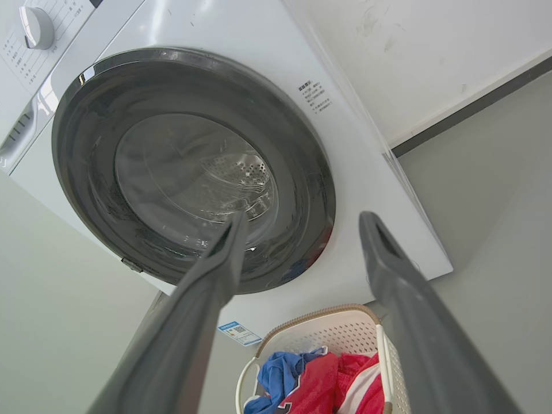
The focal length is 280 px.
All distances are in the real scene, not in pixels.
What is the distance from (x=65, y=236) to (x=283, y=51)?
1355 millimetres

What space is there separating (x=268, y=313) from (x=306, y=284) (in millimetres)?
154

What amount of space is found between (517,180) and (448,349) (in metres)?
0.820

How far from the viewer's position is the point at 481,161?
77.0 centimetres

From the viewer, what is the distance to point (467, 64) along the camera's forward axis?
0.847 metres

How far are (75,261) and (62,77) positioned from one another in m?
1.093

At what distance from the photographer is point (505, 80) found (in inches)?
33.48

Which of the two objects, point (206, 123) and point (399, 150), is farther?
point (399, 150)

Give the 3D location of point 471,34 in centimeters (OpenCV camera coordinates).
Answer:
(59.0, -52.6, 80.0)

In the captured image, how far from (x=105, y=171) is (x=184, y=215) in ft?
0.559

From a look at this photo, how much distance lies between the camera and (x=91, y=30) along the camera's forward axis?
0.401 meters

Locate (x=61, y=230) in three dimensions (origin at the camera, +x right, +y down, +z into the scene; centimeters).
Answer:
(-93.5, 10.4, 129.8)

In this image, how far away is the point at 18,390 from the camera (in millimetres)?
964

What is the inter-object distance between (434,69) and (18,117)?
1.058 meters

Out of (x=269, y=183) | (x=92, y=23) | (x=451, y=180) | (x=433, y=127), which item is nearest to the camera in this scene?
(x=92, y=23)

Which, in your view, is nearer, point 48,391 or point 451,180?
point 451,180

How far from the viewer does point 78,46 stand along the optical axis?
0.417 meters

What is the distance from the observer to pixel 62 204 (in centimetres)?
59.9

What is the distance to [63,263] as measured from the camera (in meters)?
1.252

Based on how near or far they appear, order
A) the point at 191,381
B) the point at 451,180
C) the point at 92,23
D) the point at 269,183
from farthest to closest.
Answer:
the point at 451,180, the point at 269,183, the point at 92,23, the point at 191,381

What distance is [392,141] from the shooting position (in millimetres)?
1037

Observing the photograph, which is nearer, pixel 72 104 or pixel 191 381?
pixel 191 381

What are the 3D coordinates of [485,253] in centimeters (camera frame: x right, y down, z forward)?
(45.7, 10.3, 58.8)
